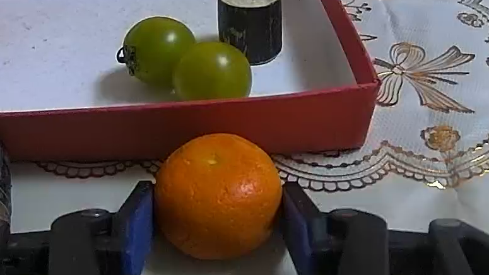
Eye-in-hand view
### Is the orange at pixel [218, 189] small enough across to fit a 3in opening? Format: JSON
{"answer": true}

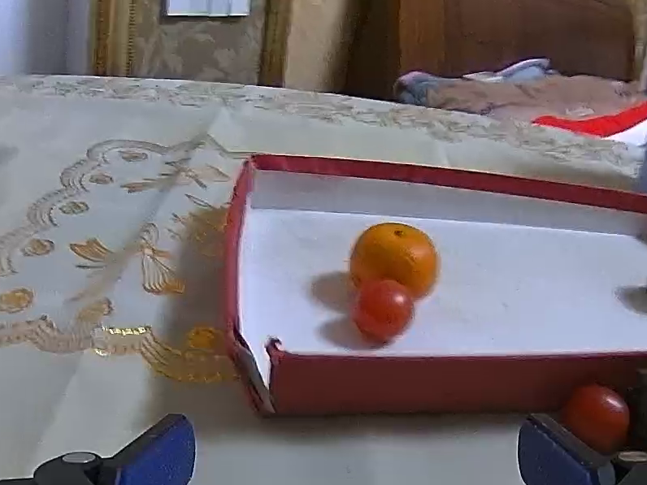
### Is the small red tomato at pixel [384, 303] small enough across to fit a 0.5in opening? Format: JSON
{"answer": false}

